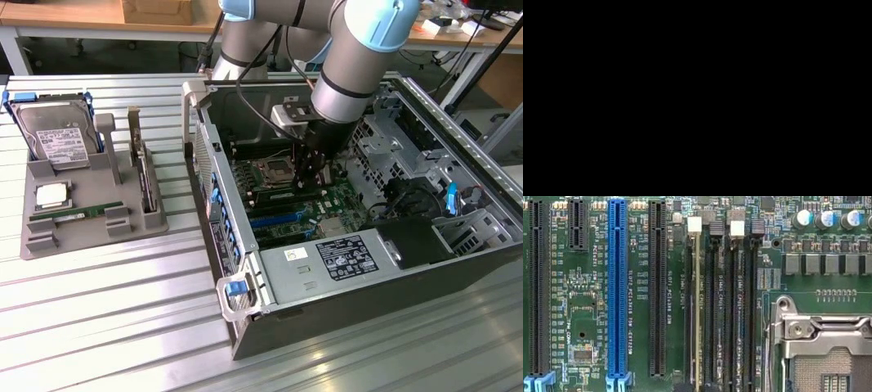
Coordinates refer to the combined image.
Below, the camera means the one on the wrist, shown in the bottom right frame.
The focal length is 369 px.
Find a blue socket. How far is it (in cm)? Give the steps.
Pixel: (618, 286)
Endpoints: (617, 198), (617, 387)
Size in pixels = 387 − 198 = 189 px
Real size ≈ 9.6 cm
Distance from the camera = focal length × real size / size in pixels = 369 × 9.6 / 189 = 18.7 cm
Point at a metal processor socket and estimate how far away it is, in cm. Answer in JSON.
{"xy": [836, 379], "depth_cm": 19.4}
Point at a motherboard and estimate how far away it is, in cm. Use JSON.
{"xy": [588, 333], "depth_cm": 19.5}
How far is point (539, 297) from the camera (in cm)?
18.6
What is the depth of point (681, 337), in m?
0.194
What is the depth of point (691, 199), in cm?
19.4
